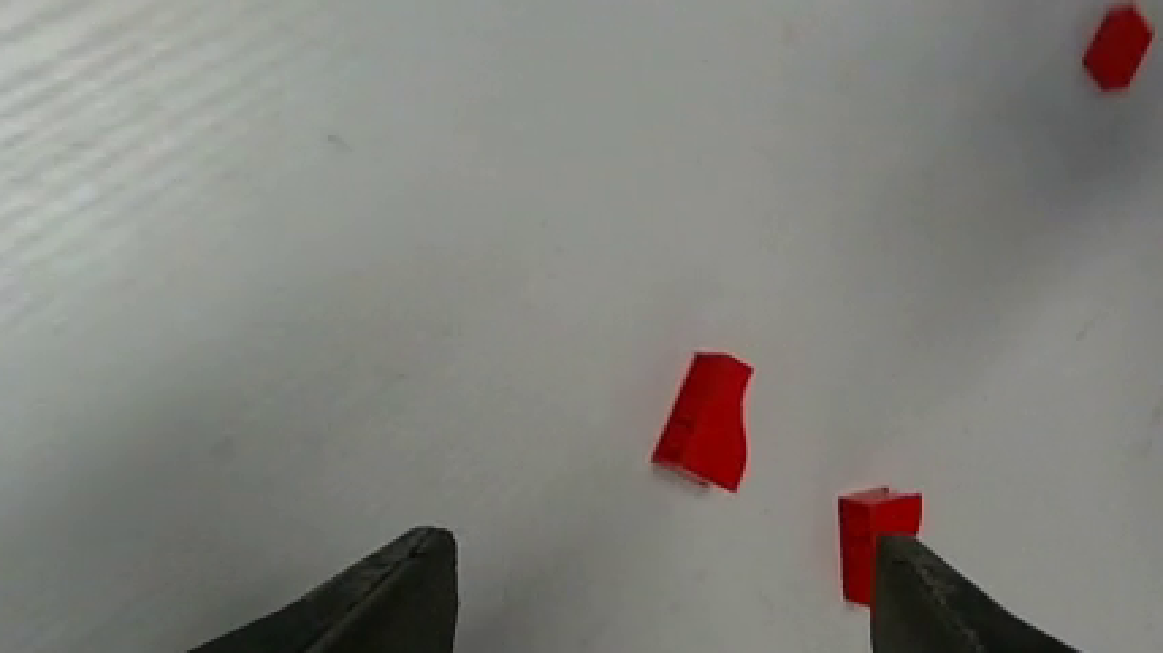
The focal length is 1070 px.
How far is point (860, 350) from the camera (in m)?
0.315
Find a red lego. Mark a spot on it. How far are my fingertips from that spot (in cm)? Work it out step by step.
Where the fingertips would meet: pixel (659, 558), depth ≈ 14.9 cm
Red lego: pixel (703, 443), depth ≈ 27.4 cm
Ahead = object depth - fingertip depth = 27.4 - 14.9 = 12.5 cm
Right of the fingertips ≈ 0.7 cm
Down from the fingertips ≈ -1.6 cm
Distance = sqrt(ahead^2 + right^2 + down^2) = sqrt(12.5^2 + 0.7^2 + (-1.6)^2) = 12.6 cm
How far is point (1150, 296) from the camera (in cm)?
38.4
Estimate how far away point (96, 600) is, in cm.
21.5
